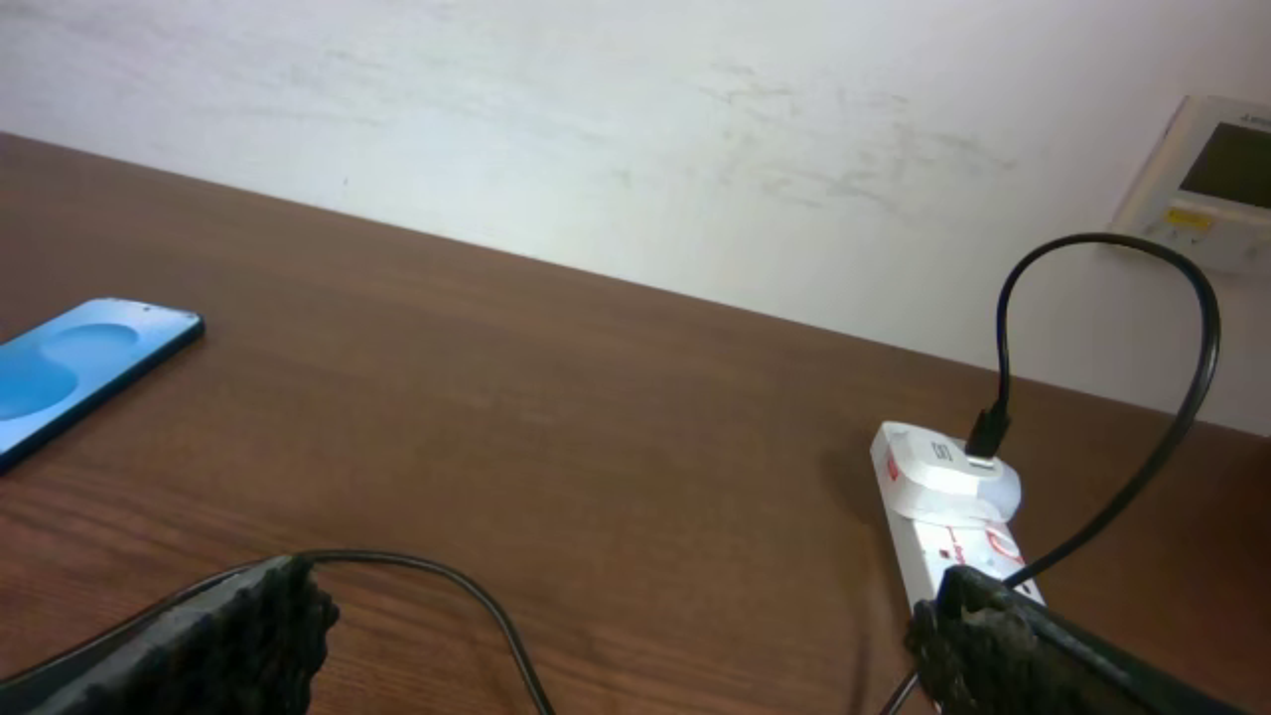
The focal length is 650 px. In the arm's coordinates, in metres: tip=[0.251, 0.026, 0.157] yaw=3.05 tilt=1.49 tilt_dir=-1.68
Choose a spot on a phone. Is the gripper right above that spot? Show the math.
Phone: pixel (72, 360)
Going straight down, the gripper lands: below the picture
Error right in the picture: about -0.290 m
Error up in the picture: about 0.243 m
Picture right, in the arm's axes = (cos(yaw), sin(yaw)) = (cos(3.05), sin(3.05)) = (-0.996, 0.091)
Picture up, in the arm's axes = (-sin(yaw), cos(yaw)) = (-0.091, -0.996)
Move = error right * picture right + error up * picture up = -0.290 * (-0.996, 0.091) + 0.243 * (-0.091, -0.996) = (0.267, -0.268) m
Target = tip + move = (0.251, 0.026) + (0.267, -0.268) = (0.518, -0.242) m
Length of the move = sqrt(0.267^2 + (-0.268)^2) = 0.378 m
Lined up (within 0.02 m)? 0.378 >= 0.02, so no
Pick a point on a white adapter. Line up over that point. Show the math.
White adapter: pixel (950, 495)
Going straight down, the gripper lands: below the picture
Error right in the picture: about 0.201 m
Error up in the picture: about 0.205 m
Picture right, in the arm's axes = (cos(yaw), sin(yaw)) = (cos(3.05), sin(3.05)) = (-0.996, 0.091)
Picture up, in the arm's axes = (-sin(yaw), cos(yaw)) = (-0.091, -0.996)
Move = error right * picture right + error up * picture up = 0.201 * (-0.996, 0.091) + 0.205 * (-0.091, -0.996) = (-0.219, -0.186) m
Target = tip + move = (0.251, 0.026) + (-0.219, -0.186) = (0.032, -0.160) m
Length of the move = sqrt((-0.219)^2 + (-0.186)^2) = 0.287 m
Lined up already (within 0.02 m)? 0.287 >= 0.02, so no
